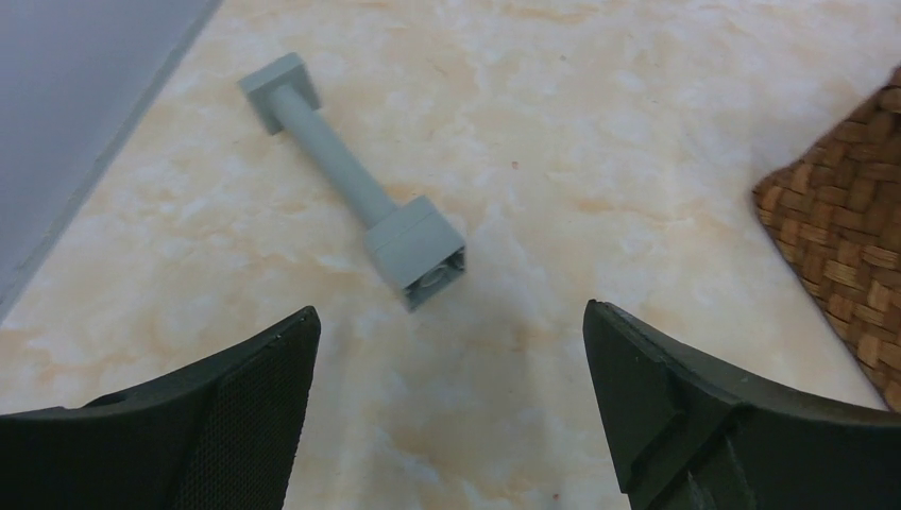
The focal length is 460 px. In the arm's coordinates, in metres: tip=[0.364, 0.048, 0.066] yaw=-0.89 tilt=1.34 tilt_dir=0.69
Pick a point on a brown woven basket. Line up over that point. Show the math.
Brown woven basket: pixel (827, 201)
Where the gripper would land: (459, 353)
Gap right in the picture ≈ 0.144 m
Gap up in the picture ≈ 0.049 m
Picture right, in the arm's axes = (cos(yaw), sin(yaw)) = (cos(-0.89), sin(-0.89)) = (0.629, -0.777)
Picture up, in the arm's axes = (-sin(yaw), cos(yaw)) = (0.777, 0.629)
Move = gap right × picture right + gap up × picture up = 0.144 × (0.629, -0.777) + 0.049 × (0.777, 0.629) = (0.129, -0.081) m
Target = tip + move = (0.364, 0.048) + (0.129, -0.081) = (0.493, -0.033) m
Length of the move = √(0.129² + (-0.081)²) = 0.152 m
Lined up already (within 0.02 m)? 0.152 ≥ 0.02, so no
